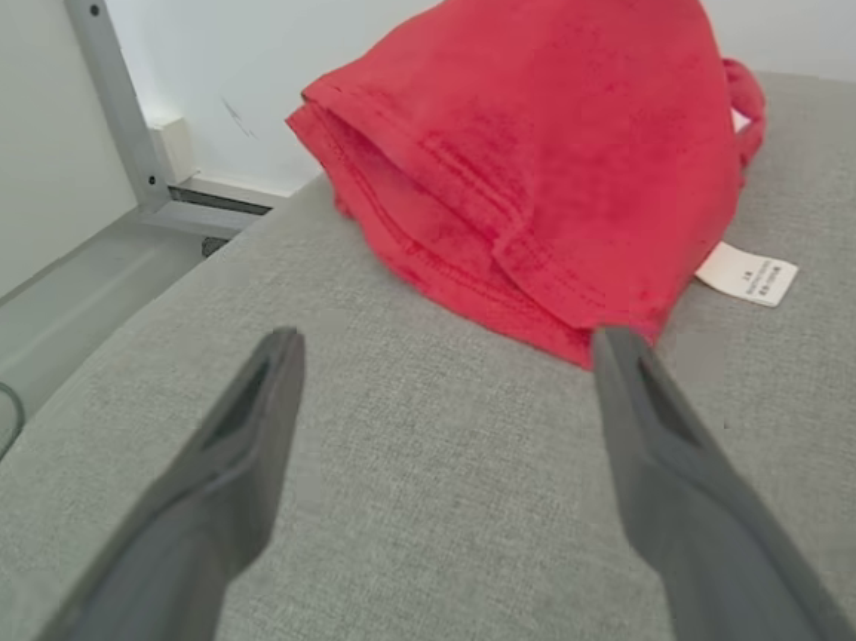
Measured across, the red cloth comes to 181 mm.
